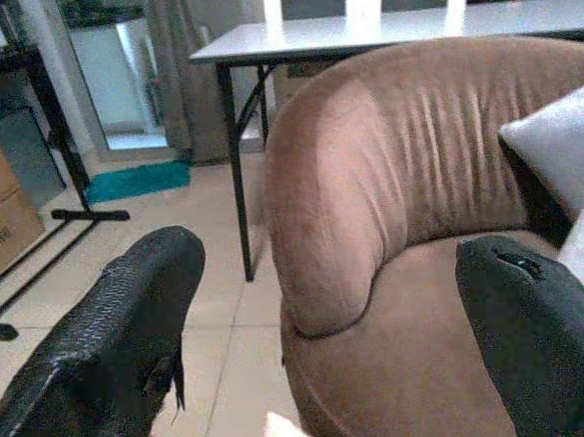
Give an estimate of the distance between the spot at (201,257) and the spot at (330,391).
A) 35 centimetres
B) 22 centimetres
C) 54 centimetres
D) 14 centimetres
C
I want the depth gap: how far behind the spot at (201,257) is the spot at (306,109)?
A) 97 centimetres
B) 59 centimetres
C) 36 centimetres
B
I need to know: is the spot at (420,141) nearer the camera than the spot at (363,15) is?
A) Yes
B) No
A
